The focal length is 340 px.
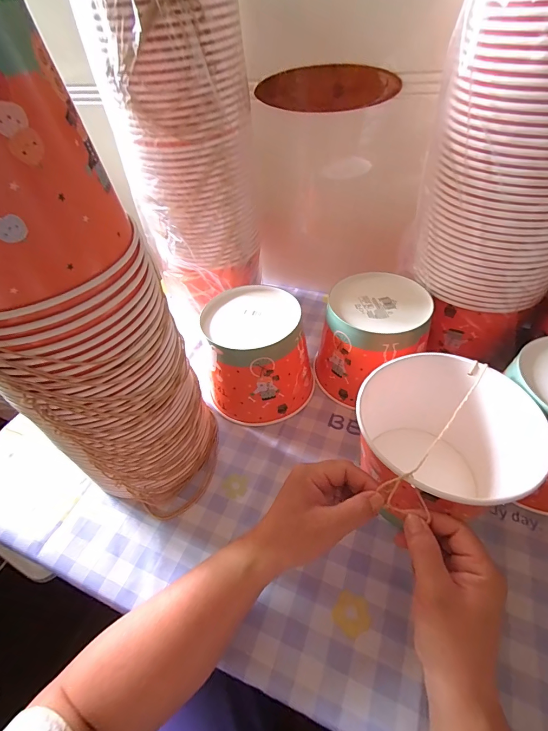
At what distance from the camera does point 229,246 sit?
50.7 centimetres

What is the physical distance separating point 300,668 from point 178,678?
4.23 inches

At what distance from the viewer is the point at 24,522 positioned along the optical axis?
412mm

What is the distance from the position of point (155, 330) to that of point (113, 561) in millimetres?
266

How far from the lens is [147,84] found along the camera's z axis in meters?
0.353

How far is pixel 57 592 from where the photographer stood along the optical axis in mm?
1112

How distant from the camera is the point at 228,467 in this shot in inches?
17.47

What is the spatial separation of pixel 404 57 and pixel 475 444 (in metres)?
0.867

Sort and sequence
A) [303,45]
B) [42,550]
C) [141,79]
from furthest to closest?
1. [303,45]
2. [42,550]
3. [141,79]

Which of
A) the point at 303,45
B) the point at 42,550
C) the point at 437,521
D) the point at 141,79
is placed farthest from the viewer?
the point at 303,45

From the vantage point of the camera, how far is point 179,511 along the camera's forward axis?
0.408 meters

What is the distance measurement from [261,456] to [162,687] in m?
0.237

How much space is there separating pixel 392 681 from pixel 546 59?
1.697ft

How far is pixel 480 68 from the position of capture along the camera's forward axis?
295 millimetres

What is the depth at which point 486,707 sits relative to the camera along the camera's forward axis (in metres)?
0.224

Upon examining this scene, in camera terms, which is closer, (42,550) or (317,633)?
(317,633)

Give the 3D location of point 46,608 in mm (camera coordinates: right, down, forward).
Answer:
(-721, 771, 1087)

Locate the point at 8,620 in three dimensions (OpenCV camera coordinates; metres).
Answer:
(-0.795, 0.764, 1.027)

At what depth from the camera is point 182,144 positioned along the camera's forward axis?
1.278 feet

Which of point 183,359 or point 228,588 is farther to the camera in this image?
point 183,359

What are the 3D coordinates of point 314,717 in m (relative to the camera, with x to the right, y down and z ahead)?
(0.034, 0.294, 0.287)

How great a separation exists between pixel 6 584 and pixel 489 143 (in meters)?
1.502
